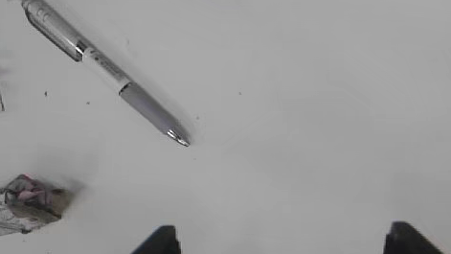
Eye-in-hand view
**Question:** The blue-grey pen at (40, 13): left or right of the hand?
**Answer:** left

**Question:** Going 6.5 inches along the direction the fingers point: short of the blue-grey pen still?
**Answer:** yep

**Question:** Give the up/down error between the gripper's forward axis and the blue-grey pen, measured in the wrist camera view.
**Answer:** Nudge it 0.8 inches up.

